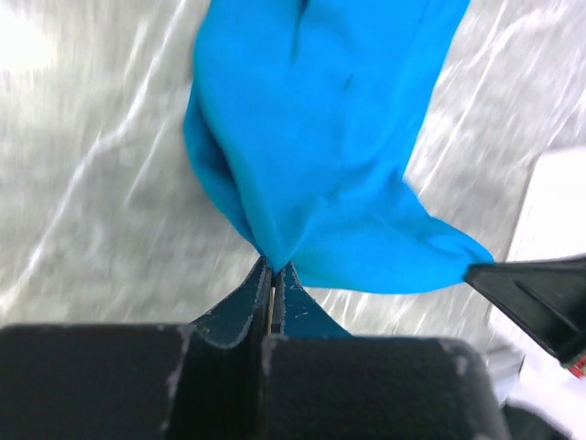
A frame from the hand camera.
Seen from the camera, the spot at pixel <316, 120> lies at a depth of 28 cm.
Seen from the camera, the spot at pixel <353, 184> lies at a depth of 31 cm.
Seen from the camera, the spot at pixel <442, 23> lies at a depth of 34 cm.
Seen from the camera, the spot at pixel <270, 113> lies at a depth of 26 cm.
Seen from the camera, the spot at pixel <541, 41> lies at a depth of 45 cm.
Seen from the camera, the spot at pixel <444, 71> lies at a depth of 36 cm.
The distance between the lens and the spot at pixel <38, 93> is 18 cm.
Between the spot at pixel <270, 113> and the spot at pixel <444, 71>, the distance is 21 cm.
